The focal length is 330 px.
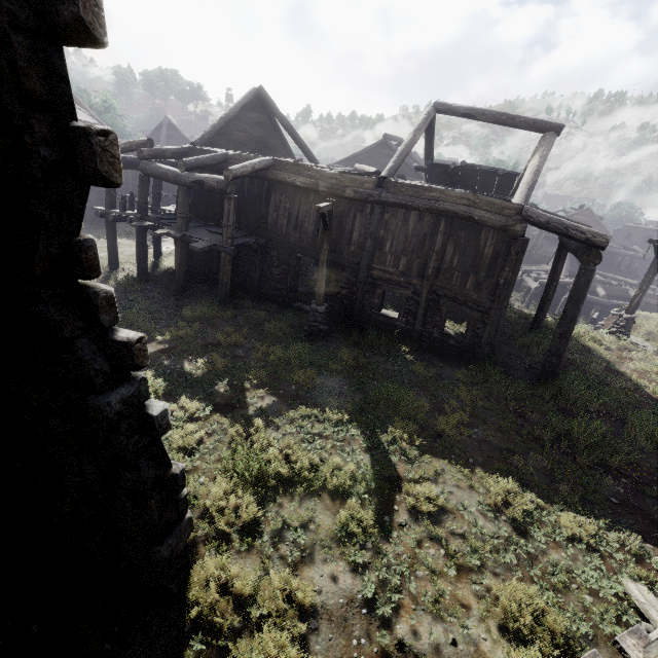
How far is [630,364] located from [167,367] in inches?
677

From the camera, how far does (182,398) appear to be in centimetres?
820

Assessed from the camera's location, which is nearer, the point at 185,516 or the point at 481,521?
the point at 185,516

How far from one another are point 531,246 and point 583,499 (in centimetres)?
4468

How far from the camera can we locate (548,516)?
651 cm

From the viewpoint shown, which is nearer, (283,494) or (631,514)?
(283,494)

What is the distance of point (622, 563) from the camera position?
5.84 meters

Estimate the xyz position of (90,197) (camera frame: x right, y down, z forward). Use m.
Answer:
(-16.70, -9.20, 23.08)

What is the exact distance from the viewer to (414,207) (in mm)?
11164

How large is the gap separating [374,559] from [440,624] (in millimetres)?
1183

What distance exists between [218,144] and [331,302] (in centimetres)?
1007

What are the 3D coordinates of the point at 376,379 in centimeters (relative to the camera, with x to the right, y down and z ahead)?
(147, 156, 1009)

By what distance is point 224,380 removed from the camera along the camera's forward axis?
9195 mm

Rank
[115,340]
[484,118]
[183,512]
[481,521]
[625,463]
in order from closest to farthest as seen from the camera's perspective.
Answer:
[115,340], [183,512], [481,521], [625,463], [484,118]

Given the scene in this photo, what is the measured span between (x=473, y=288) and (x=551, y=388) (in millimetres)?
4189

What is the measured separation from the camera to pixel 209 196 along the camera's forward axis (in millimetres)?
14805

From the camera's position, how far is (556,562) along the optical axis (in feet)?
18.6

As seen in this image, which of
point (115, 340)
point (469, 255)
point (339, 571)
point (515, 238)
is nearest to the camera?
point (115, 340)

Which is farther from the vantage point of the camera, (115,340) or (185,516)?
(185,516)

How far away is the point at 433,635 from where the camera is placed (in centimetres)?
455

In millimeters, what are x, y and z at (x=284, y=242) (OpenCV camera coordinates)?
(-1872, -3637, 13773)

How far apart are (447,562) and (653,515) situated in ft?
16.3

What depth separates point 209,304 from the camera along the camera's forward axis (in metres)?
13.1
